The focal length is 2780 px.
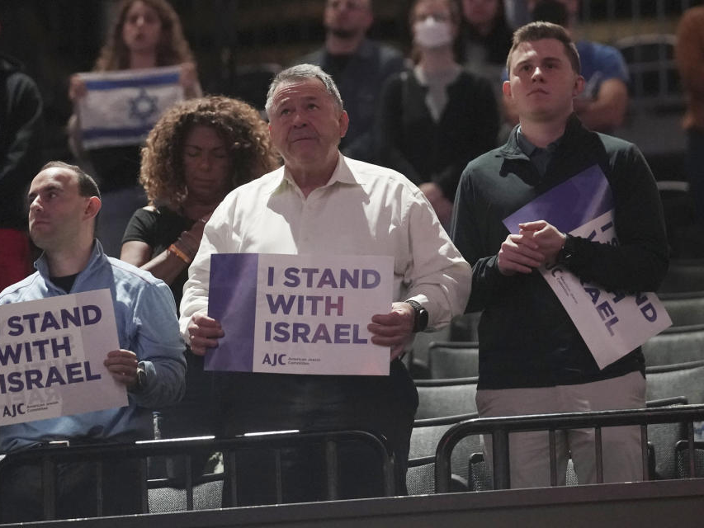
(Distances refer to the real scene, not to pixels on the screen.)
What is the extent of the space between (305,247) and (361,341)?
534mm

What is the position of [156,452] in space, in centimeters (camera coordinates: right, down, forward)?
(-57, 55, 812)

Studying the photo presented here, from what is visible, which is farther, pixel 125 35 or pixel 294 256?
pixel 125 35

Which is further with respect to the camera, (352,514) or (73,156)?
(73,156)

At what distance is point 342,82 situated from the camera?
14.8 metres

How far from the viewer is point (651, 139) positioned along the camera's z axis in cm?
1962

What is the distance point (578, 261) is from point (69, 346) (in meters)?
1.61

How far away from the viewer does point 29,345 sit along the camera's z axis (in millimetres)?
8392

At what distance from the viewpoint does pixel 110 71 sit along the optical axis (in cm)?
1379

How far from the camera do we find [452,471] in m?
10.1

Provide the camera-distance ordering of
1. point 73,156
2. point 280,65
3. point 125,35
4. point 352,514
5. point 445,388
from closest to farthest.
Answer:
point 352,514
point 445,388
point 125,35
point 73,156
point 280,65

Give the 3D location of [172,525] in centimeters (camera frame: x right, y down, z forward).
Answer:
(-49, 71, 757)

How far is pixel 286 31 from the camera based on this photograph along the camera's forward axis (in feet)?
74.6

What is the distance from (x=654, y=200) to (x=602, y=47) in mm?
5463

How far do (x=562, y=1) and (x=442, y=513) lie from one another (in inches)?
277

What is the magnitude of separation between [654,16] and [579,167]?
470 inches

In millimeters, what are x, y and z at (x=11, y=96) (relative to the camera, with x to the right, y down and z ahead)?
(-1500, -739, 12241)

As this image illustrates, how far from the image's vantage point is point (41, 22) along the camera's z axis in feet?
62.0

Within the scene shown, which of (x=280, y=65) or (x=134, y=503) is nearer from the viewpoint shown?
(x=134, y=503)

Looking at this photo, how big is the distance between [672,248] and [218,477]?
7363 mm

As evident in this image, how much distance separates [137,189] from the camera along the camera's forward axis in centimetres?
1291

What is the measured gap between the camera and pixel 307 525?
24.8 feet

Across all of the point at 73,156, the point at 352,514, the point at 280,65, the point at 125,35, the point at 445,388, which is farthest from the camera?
the point at 280,65
